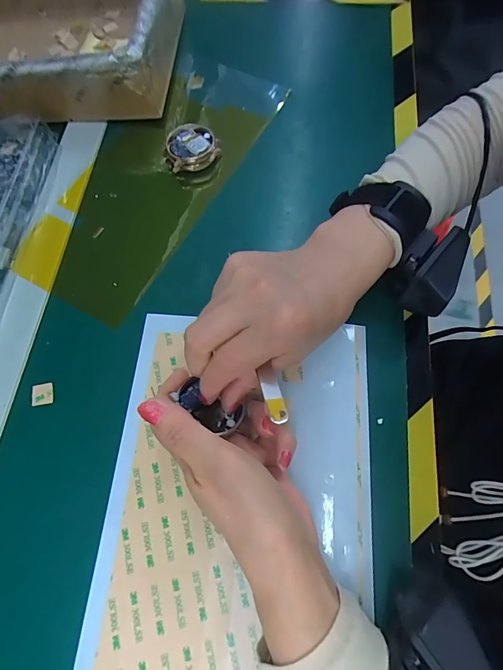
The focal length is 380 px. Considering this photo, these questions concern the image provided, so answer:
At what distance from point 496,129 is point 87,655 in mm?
426

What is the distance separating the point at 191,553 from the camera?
240mm

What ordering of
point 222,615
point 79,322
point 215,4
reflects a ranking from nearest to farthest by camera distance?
point 222,615, point 79,322, point 215,4

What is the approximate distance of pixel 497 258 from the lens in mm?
1149

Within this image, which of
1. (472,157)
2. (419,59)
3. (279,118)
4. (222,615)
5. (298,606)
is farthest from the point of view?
(419,59)

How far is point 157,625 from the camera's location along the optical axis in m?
0.227

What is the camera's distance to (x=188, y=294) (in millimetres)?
308

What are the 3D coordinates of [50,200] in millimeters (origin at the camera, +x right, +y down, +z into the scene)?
(-181, -121, 343)

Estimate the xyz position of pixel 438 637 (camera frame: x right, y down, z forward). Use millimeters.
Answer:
(87, 140, 177)

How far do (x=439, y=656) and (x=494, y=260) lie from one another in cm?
123.0

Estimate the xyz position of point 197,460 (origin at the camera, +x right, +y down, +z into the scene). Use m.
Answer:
(-0.027, 0.061, 0.187)

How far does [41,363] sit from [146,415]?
14.1cm

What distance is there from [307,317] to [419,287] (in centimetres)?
9.9

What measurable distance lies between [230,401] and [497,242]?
1.192 m

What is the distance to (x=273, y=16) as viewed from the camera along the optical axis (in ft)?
1.523

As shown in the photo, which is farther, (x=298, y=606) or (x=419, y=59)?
(x=419, y=59)

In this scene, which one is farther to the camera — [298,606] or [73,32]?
[73,32]

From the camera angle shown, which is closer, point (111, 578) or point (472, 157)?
point (111, 578)

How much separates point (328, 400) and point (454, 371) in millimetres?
201

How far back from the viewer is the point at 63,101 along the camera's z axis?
1.156 ft

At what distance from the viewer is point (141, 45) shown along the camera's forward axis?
0.324 meters

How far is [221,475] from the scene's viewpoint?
7.23 inches

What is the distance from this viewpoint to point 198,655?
22.1cm
